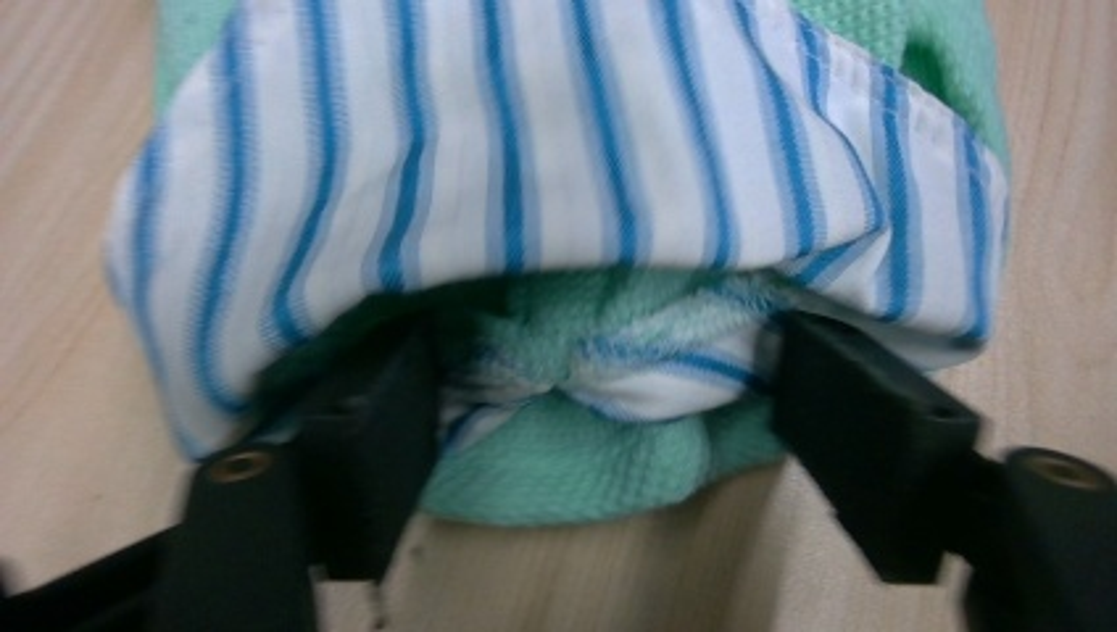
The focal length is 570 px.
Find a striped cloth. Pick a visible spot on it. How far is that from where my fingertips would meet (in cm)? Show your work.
Where the fingertips would meet: at (607, 354), depth ≈ 11.4 cm
Striped cloth: at (404, 146), depth ≈ 7.2 cm
Ahead = object depth - fingertip depth = 7.2 - 11.4 = -4.2 cm
Right of the fingertips ≈ -2.9 cm
Down from the fingertips ≈ -2.9 cm
Distance = sqrt(ahead^2 + right^2 + down^2) = sqrt((-4.2)^2 + (-2.9)^2 + (-2.9)^2) = 5.9 cm
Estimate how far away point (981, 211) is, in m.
0.081
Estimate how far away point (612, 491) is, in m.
0.090
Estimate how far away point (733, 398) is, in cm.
9.0
